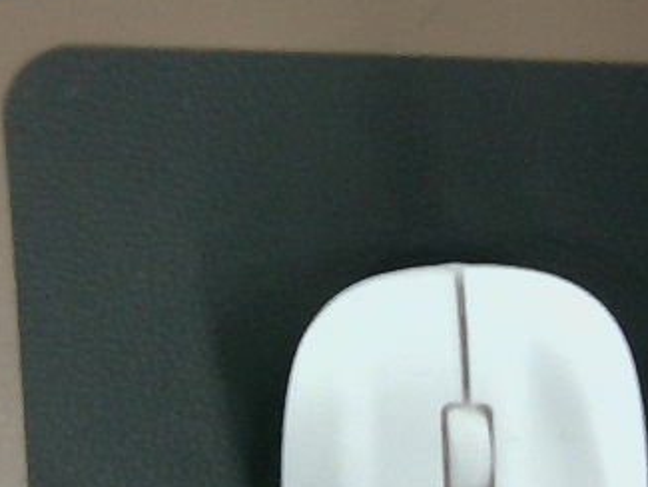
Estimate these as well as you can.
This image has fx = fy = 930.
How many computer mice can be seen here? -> One
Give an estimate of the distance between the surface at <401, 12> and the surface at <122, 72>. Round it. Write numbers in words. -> two inches
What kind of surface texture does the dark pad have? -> Fine, leather-like grain
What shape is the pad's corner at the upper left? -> Rounded
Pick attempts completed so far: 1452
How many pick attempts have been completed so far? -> 1452 pick attempts
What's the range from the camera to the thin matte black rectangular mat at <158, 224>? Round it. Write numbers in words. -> six inches
